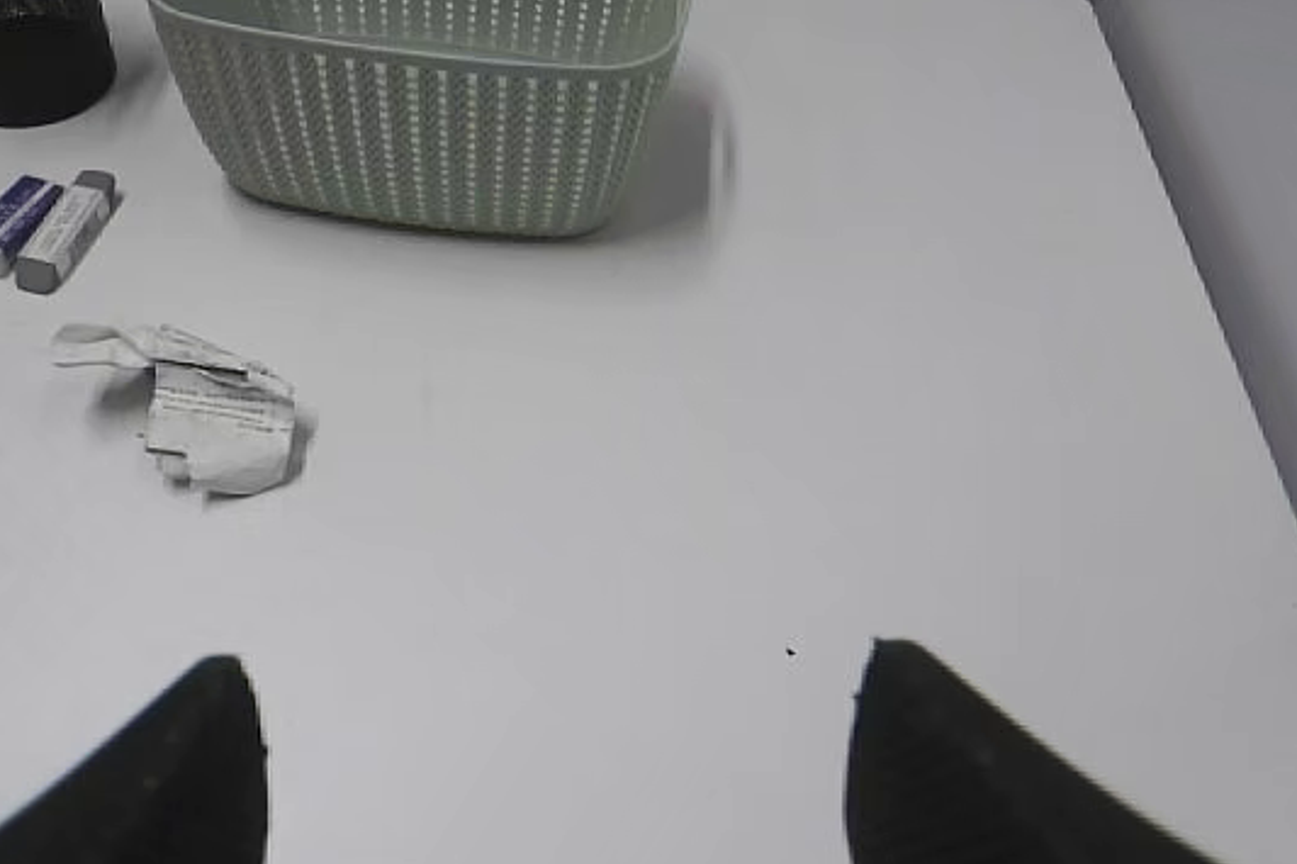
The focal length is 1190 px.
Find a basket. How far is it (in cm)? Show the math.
Position in the image: (431, 88)
Edge pixels: (183, 97), (663, 97)
Apparent span = 663 - 183 = 480 px
Real span ~ 18.4 cm
Depth = focal length * real span / apparent span = 1190 * 18.4 / 480 = 45.6 cm
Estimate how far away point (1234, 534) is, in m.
0.429
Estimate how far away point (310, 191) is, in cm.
48.8
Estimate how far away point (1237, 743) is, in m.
0.378
